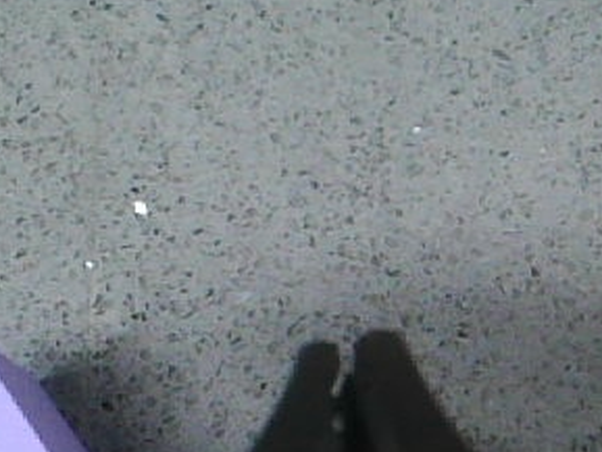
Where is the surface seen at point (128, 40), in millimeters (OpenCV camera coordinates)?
(-53, -57, 316)

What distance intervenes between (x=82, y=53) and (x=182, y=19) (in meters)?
0.032

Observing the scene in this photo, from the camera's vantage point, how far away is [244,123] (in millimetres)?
305

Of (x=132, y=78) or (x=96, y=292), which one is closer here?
(x=96, y=292)

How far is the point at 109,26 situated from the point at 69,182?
0.052 metres

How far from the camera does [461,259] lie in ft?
0.950

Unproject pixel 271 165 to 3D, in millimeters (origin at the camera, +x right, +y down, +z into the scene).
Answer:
(-9, -18, 300)

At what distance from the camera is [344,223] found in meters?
0.294

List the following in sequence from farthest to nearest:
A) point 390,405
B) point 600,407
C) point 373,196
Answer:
point 373,196, point 600,407, point 390,405

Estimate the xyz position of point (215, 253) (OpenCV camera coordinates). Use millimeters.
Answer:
(-24, 7, 292)

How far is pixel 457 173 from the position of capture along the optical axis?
298mm

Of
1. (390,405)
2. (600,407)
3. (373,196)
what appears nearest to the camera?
(390,405)

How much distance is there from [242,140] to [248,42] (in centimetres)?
3.3

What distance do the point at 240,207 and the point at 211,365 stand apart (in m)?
0.046

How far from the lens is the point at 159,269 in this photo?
0.291 metres

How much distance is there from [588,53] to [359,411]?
239 mm

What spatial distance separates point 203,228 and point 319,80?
0.058m

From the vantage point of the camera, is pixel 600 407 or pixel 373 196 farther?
pixel 373 196

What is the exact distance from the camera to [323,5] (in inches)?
12.51

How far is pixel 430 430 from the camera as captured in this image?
3.48 inches

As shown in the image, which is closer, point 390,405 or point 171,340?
point 390,405

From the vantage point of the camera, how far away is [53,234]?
11.64 inches

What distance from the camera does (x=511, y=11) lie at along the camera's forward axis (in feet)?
1.034
